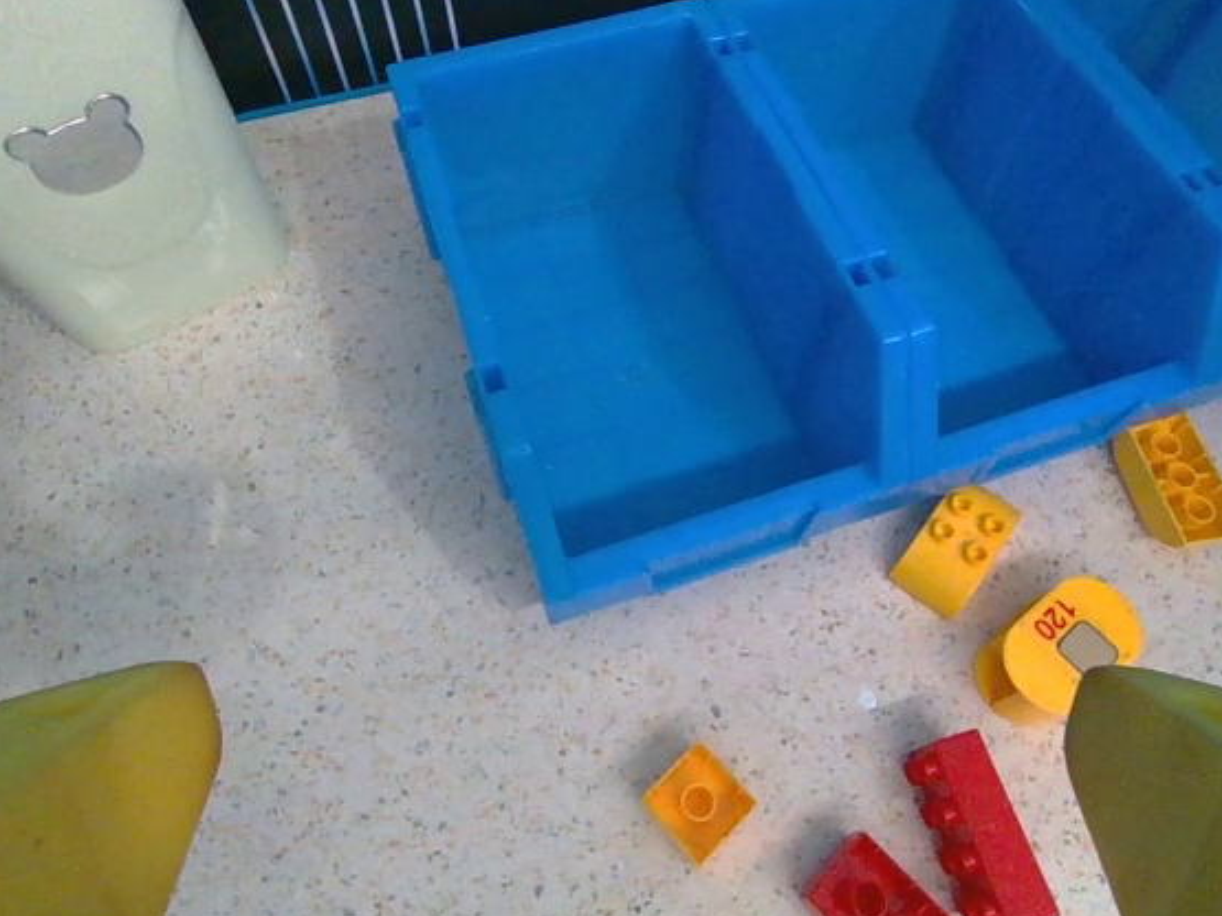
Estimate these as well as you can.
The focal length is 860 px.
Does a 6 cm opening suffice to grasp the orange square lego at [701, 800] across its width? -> Yes.
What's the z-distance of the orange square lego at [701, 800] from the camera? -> Its depth is about 32.1 cm.
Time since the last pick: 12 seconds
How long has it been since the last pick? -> It has been 12 seconds since the last pick.
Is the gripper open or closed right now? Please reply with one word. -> Open
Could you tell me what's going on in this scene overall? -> A gripper with yellowish fingertips is over a pale speckled surface where some toy building bricks are scattered. Blue plastic bins joined side by side stand behind the bricks, and a pale green object with a silvery bear-head shape is off to the left.
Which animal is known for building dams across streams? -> Beavers are known for building dams across streams.
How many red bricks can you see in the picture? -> There are two red bricks.
